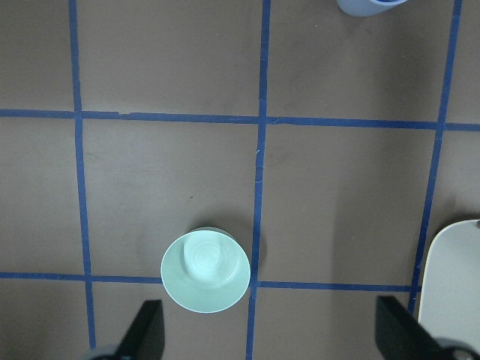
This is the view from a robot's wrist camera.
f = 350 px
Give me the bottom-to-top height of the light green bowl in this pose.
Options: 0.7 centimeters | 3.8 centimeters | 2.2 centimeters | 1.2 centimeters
3.8 centimeters
